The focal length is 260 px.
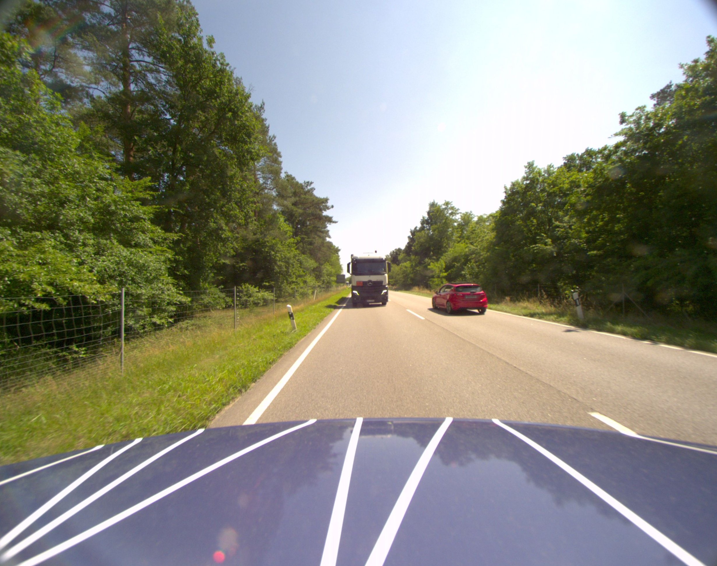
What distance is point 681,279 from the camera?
807 centimetres

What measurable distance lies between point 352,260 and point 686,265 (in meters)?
14.4

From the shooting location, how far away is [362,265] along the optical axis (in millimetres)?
19390

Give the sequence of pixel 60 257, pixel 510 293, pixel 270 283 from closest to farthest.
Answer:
pixel 60 257, pixel 510 293, pixel 270 283

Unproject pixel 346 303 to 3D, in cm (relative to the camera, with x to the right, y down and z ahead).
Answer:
(-101, 174, 2227)

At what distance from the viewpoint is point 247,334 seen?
8674 millimetres

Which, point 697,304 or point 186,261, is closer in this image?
point 697,304

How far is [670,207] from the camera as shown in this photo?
9.04 meters

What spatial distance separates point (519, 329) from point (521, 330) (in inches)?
6.6

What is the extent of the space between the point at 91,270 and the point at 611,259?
21.6m

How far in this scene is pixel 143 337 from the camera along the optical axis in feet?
34.8

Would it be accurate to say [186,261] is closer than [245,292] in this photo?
Yes

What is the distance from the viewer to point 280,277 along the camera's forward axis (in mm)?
28280

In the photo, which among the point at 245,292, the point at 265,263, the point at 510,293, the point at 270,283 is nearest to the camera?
the point at 510,293

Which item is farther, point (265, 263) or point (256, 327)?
point (265, 263)

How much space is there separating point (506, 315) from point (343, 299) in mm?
19386

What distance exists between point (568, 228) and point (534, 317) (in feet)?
38.3

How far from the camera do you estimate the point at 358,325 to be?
10.6 m

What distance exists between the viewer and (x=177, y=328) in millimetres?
12790

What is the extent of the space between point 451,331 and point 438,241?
1799 inches

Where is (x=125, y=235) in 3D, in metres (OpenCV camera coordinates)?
(-8.14, -1.66, 9.31)

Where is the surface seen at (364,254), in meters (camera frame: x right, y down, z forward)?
(0.39, -1.93, 18.17)

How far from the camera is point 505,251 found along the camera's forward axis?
20208 millimetres
